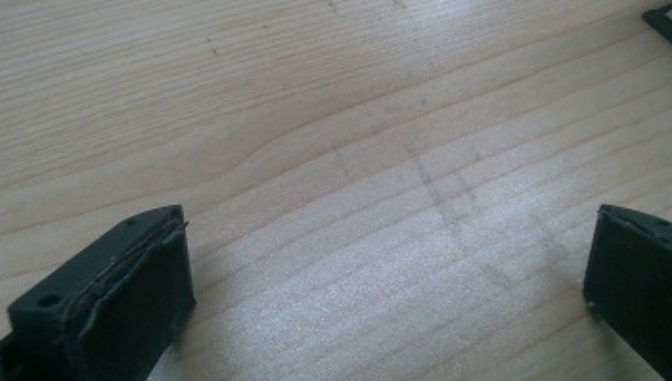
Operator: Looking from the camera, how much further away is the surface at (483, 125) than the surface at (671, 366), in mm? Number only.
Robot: 51
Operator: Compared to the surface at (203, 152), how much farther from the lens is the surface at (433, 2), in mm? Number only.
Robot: 26
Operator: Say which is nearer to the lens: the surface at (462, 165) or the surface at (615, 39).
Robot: surface at (462, 165)
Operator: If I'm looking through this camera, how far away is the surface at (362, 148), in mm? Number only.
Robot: 115
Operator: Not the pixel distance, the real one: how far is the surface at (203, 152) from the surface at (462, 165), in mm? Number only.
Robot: 71
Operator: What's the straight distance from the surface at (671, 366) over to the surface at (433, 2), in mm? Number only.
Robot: 122
